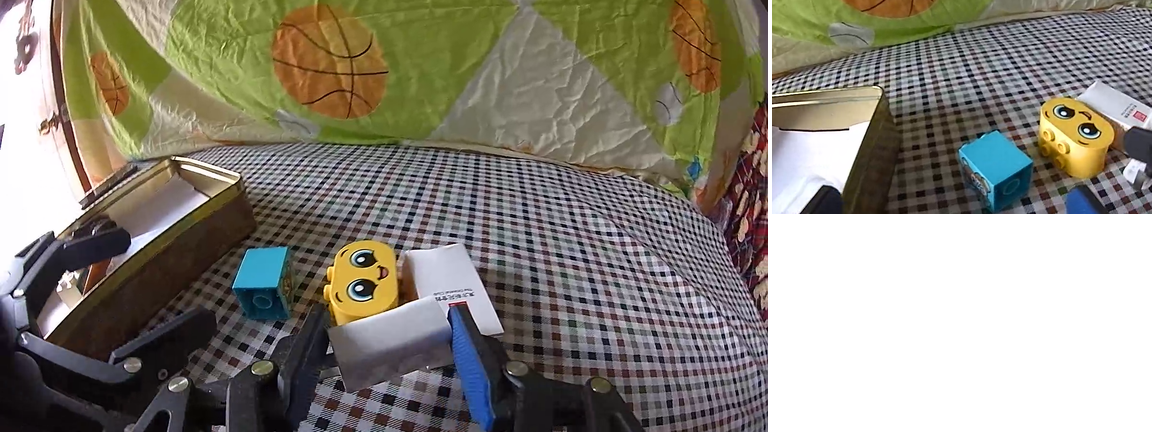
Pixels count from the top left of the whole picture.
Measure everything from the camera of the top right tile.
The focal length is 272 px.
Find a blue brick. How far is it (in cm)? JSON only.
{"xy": [997, 169], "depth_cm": 15.8}
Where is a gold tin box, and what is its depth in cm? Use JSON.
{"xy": [868, 144], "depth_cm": 16.4}
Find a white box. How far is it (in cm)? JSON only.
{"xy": [1117, 104], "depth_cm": 19.7}
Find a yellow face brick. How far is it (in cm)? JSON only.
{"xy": [1077, 135], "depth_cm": 17.1}
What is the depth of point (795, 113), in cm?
23.7
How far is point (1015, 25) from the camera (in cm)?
41.3
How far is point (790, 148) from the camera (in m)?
0.23
